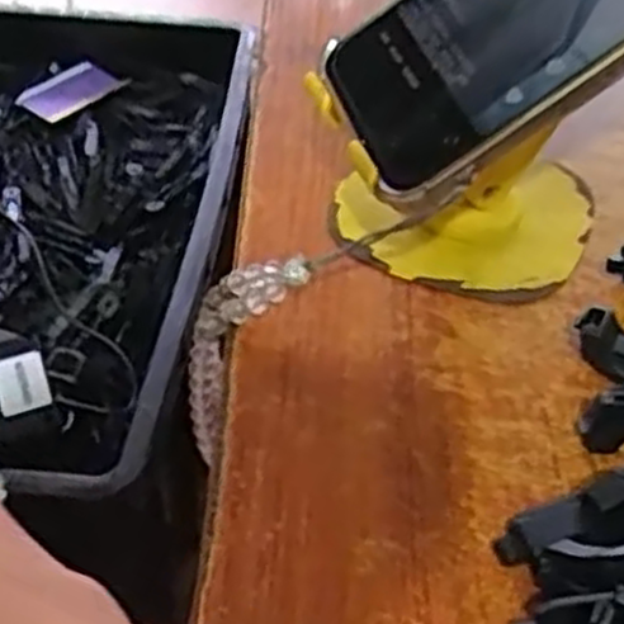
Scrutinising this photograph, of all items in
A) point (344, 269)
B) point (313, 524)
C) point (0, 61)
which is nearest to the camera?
point (313, 524)

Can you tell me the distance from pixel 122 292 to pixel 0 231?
0.131 meters

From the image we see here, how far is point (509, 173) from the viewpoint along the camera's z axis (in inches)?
13.37

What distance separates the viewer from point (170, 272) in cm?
81.8

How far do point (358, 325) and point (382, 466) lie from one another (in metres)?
0.056

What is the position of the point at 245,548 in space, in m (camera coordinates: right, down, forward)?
(-0.017, 0.061, 0.263)

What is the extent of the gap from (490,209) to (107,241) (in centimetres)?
56.0

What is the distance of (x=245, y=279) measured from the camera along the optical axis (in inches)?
12.71

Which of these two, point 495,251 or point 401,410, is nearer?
point 401,410

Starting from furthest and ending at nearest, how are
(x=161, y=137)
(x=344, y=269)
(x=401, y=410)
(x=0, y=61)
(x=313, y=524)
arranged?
(x=0, y=61) > (x=161, y=137) > (x=344, y=269) > (x=401, y=410) > (x=313, y=524)

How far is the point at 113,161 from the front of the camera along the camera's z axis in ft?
3.066

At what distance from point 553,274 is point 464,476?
93 millimetres

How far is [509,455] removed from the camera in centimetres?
28.5

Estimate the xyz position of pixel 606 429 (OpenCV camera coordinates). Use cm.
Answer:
(8.5, 3.4, 28.1)

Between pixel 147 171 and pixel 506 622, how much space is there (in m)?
0.732

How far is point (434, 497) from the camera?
27.4 cm

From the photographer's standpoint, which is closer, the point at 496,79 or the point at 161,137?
the point at 496,79

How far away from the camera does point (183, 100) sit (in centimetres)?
103.4

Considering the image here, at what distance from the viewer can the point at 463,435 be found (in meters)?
0.289

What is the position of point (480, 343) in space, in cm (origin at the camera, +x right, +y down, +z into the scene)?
(5.4, 1.0, 31.6)

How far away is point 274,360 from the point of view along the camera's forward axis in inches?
12.13

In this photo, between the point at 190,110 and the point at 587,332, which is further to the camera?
the point at 190,110

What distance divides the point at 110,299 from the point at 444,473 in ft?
1.785
